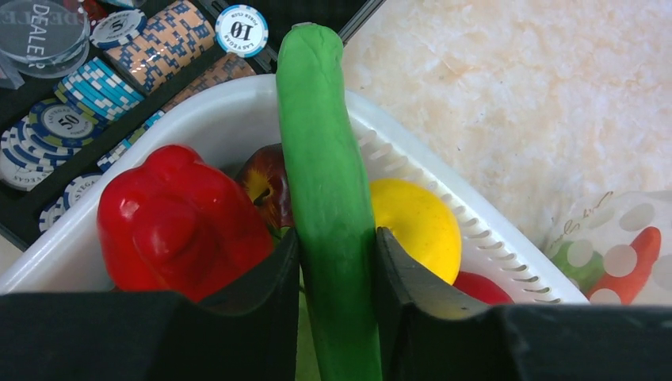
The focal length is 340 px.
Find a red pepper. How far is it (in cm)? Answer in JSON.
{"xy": [179, 221], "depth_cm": 13.0}
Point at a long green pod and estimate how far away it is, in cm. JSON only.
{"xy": [324, 151], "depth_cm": 13.6}
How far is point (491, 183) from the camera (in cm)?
39.7
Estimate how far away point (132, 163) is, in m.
0.15
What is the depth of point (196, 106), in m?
0.16
